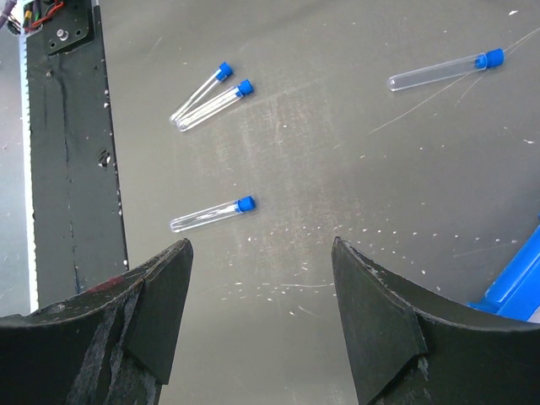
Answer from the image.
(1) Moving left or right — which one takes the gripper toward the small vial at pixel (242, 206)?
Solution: left
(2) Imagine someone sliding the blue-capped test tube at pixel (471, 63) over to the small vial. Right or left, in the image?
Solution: left
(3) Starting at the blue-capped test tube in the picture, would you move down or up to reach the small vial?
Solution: down
